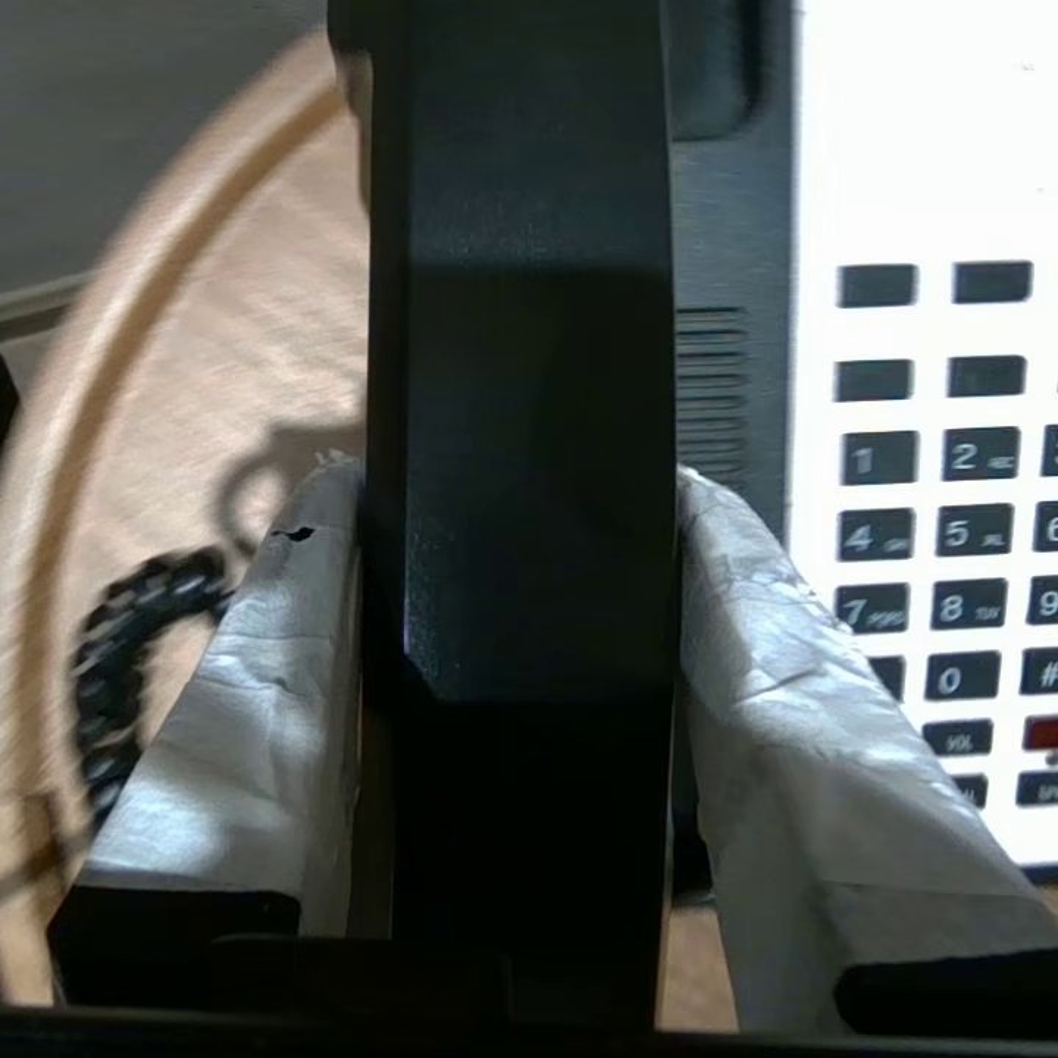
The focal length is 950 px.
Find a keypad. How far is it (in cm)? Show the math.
Pixel: (876, 531)
Edge pixels: (839, 534), (913, 534)
Span in the image = 913 − 839 = 74 px
True span ≈ 1.4 cm
Distance from the camera = focal length × true span / span in the image = 950 × 1.4 / 74 = 18.0 cm
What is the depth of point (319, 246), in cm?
22.6
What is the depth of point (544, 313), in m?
0.102
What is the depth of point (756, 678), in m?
0.080
